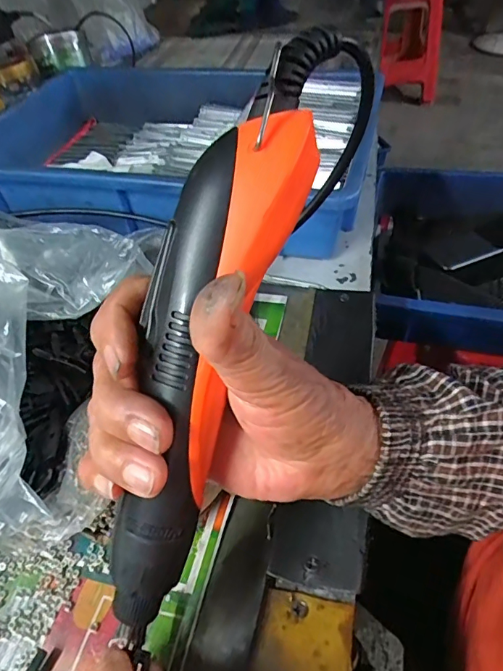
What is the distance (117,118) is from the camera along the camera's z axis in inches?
26.43

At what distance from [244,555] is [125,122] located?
63.3 cm

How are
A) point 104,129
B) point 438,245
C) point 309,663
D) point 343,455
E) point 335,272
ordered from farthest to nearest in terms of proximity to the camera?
point 104,129 → point 438,245 → point 335,272 → point 309,663 → point 343,455

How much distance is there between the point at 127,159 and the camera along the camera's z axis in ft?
1.927

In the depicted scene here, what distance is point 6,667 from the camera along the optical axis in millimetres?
224

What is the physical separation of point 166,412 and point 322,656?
155mm

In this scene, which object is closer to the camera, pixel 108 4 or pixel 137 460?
pixel 137 460

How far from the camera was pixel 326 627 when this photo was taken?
0.226 metres

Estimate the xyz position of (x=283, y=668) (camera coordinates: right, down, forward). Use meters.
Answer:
(0.015, 0.160, 0.217)

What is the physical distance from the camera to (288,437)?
0.168 m

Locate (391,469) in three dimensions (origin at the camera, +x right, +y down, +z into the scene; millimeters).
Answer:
(64, 62, 207)

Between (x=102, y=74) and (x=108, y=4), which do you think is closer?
(x=102, y=74)

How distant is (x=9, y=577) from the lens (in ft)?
0.832

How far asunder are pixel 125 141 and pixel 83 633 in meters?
0.573

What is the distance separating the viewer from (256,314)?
384 mm

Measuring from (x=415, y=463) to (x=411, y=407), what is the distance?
1.01 inches

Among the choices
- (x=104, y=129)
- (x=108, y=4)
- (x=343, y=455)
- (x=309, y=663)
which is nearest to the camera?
(x=343, y=455)

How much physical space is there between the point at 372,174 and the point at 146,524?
487 millimetres

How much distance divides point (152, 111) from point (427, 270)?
0.450 metres

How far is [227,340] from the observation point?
0.133 metres

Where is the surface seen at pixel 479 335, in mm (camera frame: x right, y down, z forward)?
(236, 0, 469)

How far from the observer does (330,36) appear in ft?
3.383

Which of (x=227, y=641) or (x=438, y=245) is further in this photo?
(x=438, y=245)
